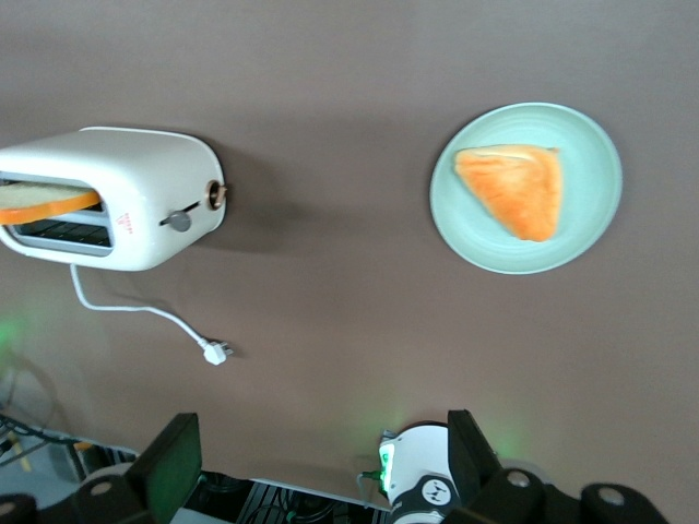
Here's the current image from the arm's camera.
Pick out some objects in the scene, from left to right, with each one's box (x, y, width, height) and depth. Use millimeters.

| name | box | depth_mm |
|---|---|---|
| bread slice | [0, 182, 100, 43] | 395 |
| white toaster | [0, 127, 226, 144] | 444 |
| light blue plate | [430, 103, 193, 171] | 456 |
| triangular bread pastry | [454, 145, 108, 96] | 452 |

